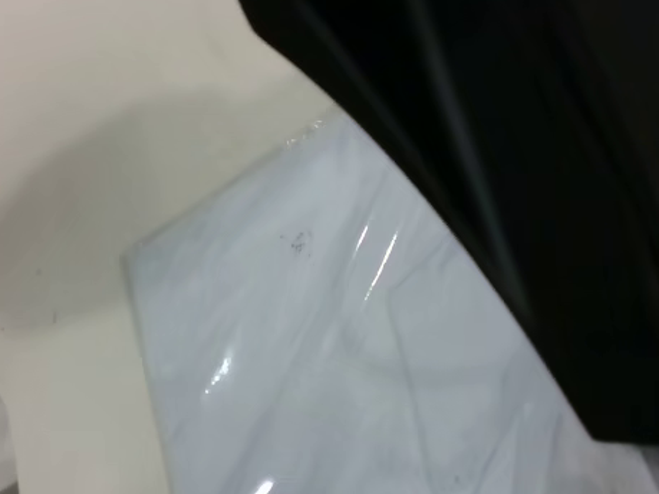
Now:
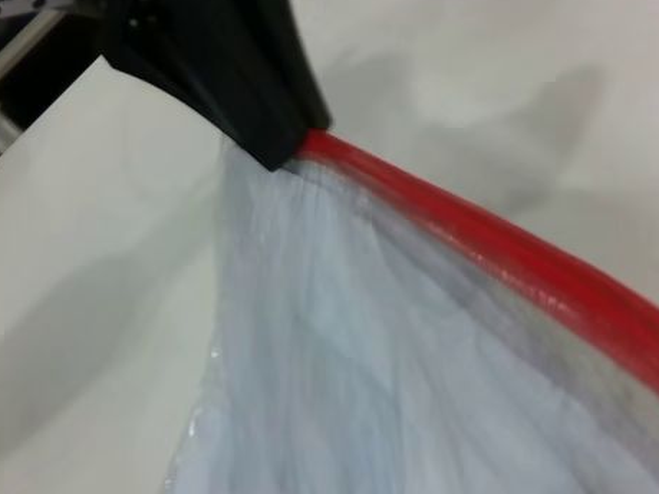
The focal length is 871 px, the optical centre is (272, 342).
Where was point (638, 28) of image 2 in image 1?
out of view
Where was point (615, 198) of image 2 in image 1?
out of view
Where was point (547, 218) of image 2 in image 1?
out of view
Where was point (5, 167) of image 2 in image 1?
out of view
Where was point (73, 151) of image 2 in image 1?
out of view
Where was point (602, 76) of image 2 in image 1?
out of view
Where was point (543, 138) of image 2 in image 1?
out of view
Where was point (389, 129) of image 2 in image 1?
out of view
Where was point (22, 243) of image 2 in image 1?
out of view
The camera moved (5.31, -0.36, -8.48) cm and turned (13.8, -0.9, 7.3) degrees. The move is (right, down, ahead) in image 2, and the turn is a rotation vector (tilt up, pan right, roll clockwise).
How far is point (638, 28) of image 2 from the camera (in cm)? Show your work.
In image 1: out of view, so can't triangulate
Depth by eye ~ 38.2 cm
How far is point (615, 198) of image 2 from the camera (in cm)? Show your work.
In image 1: out of view, so can't triangulate
Depth by eye ~ 34.2 cm
